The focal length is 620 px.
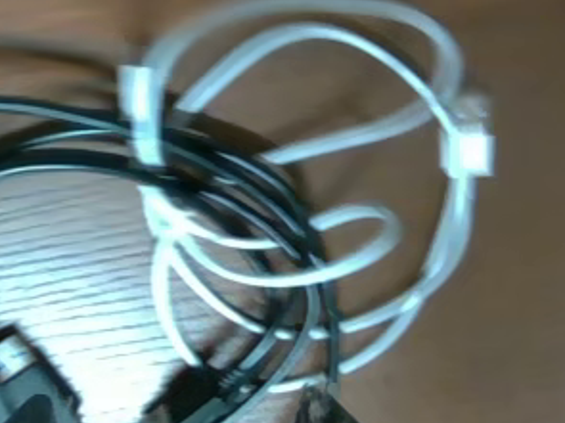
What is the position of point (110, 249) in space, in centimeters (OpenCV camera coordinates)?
(-5.6, 1.2, 19.6)

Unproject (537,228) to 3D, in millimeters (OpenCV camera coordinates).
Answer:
(86, 6, 235)

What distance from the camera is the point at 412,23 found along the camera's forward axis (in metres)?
0.205

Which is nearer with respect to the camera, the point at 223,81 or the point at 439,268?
the point at 223,81

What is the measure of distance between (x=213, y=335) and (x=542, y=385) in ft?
0.424

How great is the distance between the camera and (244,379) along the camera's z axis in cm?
21.6

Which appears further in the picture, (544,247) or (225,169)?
(544,247)

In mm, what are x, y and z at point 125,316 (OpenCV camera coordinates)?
(-53, 35, 203)

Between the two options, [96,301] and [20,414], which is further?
[96,301]

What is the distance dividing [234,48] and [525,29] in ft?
0.306

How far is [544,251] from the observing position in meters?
0.238

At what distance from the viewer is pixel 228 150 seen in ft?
0.646

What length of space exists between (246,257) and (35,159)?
0.075m

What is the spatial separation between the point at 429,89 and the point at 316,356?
0.098m

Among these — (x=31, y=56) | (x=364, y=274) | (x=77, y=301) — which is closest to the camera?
(x=31, y=56)

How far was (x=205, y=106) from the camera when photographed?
19.3cm

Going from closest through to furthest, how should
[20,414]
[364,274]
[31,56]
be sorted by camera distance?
1. [20,414]
2. [31,56]
3. [364,274]

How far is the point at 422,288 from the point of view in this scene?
229 mm

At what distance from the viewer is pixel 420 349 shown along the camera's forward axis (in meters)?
0.236

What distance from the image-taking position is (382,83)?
207 mm

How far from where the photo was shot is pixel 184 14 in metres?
0.185

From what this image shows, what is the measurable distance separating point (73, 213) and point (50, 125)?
0.029 m

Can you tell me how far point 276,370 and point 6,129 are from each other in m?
0.121
